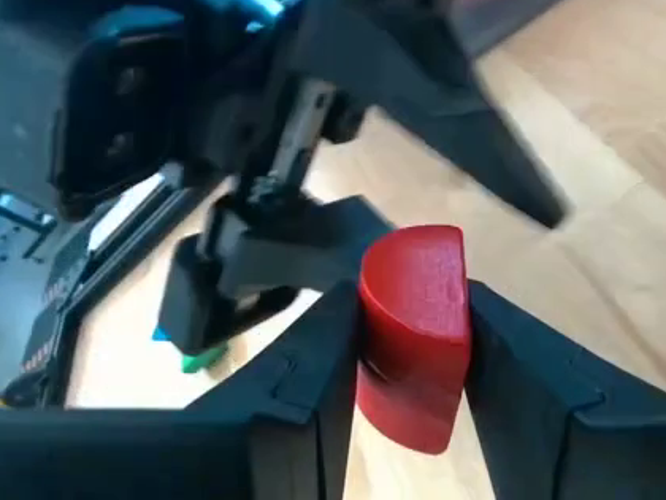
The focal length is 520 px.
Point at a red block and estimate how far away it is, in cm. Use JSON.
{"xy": [413, 284], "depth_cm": 9.4}
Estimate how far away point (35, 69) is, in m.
0.109
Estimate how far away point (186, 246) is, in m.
0.179
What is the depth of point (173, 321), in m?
0.179
